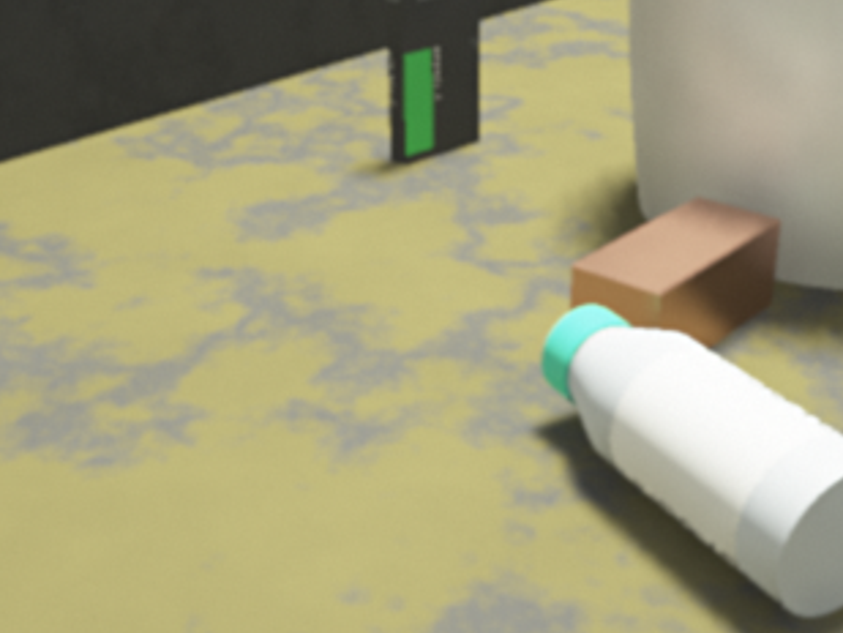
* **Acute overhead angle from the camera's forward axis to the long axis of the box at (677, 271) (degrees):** 43
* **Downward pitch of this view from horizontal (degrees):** 27
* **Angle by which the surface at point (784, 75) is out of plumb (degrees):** 3
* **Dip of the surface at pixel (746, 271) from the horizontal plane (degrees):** 90
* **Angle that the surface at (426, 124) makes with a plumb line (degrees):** 0
